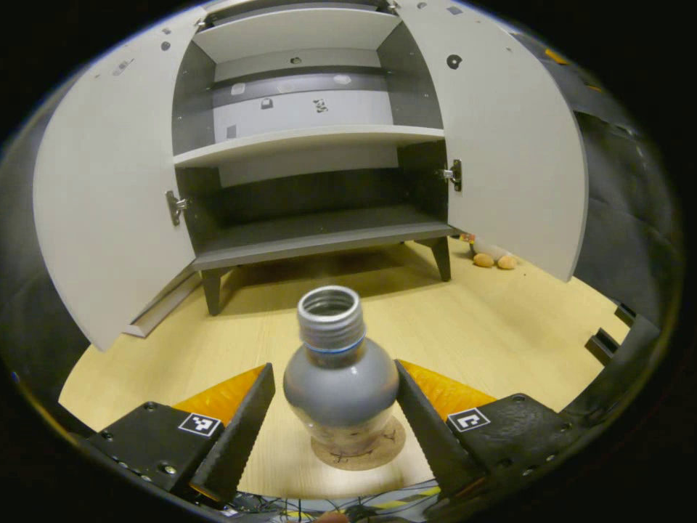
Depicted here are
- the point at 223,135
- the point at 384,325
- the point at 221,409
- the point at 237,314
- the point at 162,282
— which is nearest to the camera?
the point at 221,409

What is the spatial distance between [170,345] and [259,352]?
0.606 ft

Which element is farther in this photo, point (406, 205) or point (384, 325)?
point (406, 205)

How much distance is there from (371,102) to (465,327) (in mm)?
630

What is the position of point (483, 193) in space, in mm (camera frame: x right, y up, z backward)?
(185, 105, -266)

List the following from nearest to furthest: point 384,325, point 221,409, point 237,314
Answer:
point 221,409
point 384,325
point 237,314

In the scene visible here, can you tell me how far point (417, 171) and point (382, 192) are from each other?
5.28 inches

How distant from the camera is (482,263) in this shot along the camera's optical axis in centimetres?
44.9

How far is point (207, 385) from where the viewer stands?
0.225 m

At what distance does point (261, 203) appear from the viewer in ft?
1.694

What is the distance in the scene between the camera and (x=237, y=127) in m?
0.450

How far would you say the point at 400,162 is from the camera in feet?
1.682

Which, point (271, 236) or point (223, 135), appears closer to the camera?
point (271, 236)

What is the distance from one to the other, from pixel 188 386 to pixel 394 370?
0.973 feet

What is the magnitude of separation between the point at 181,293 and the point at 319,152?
1.639 feet

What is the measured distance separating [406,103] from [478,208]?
1.180 feet

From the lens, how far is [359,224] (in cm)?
40.2

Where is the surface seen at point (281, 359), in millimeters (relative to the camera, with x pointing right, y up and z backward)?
(-89, -151, -278)

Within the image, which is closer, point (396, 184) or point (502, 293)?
point (502, 293)

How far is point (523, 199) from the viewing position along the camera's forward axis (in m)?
0.200

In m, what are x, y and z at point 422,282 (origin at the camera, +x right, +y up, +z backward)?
(0.142, -0.046, -0.425)

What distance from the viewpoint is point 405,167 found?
487mm

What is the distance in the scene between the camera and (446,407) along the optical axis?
0.255ft
